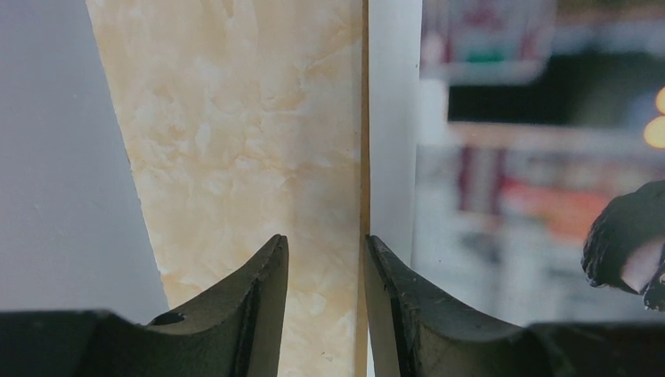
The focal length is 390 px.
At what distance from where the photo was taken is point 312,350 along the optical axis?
0.617 feet

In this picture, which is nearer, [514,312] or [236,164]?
[514,312]

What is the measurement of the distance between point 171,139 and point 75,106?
0.287ft

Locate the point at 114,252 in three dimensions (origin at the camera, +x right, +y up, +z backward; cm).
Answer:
(-14.5, -4.2, -25.0)

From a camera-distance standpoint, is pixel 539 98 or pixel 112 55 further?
pixel 112 55

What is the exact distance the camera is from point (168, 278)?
221 mm

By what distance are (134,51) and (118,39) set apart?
11 mm

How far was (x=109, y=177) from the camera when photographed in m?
0.23

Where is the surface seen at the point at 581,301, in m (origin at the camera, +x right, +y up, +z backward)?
(0.083, -0.038, -0.127)

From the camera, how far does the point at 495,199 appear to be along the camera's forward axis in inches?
5.08

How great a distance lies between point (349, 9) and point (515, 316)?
0.12 metres

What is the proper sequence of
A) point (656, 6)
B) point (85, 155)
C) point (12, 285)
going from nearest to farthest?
point (656, 6), point (12, 285), point (85, 155)

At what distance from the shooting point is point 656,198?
0.362ft

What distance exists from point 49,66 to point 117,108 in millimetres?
62

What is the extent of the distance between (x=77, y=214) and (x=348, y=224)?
0.609ft

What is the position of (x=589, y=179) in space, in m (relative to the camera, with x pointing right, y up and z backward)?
(0.077, 0.003, -0.116)

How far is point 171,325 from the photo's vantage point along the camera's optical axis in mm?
65

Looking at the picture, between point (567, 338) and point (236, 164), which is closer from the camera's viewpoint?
point (567, 338)

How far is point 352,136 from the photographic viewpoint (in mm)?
144

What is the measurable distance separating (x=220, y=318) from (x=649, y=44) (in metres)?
0.12

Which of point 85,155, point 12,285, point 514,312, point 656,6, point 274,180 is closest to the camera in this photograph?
point 656,6

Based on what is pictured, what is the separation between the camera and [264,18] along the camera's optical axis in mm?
144

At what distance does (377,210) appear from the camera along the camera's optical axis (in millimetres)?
149
